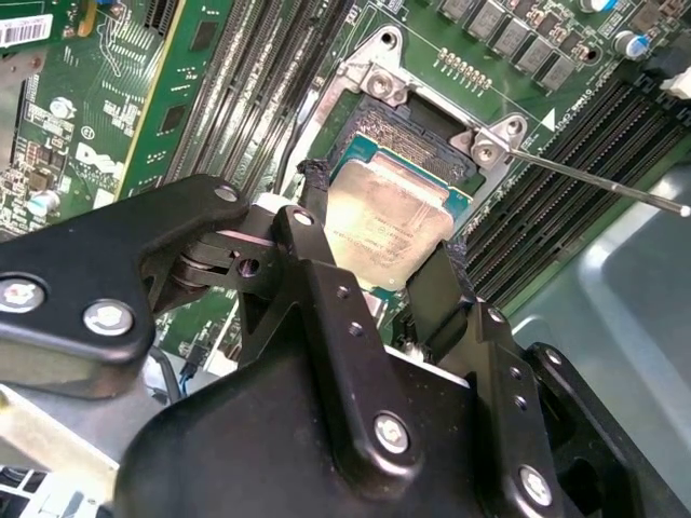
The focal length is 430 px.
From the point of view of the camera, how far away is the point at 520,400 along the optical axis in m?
0.085

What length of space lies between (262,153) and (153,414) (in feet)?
0.397

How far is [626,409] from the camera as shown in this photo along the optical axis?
0.457ft

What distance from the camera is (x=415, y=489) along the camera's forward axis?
63mm

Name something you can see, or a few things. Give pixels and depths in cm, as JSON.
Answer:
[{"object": "thin metal locking lever", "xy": [605, 182], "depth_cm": 11.4}, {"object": "cpu", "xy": [383, 221], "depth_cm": 14.3}]

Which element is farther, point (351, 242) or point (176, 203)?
point (351, 242)

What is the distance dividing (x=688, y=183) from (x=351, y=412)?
0.172 m

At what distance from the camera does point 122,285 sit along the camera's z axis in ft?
0.218

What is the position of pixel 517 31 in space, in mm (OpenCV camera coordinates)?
(55, -71, 134)

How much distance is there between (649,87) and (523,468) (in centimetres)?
13.0

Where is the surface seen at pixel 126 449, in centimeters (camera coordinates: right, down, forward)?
(-2.8, 2.5, 5.5)

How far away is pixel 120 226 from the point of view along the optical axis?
0.078 meters

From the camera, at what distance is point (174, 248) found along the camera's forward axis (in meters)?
0.087

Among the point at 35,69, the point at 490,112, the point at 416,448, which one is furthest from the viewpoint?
the point at 490,112

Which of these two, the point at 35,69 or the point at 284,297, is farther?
the point at 35,69

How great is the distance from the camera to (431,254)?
0.152m

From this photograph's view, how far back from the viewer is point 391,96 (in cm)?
15.0

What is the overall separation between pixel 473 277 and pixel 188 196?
13.7 centimetres
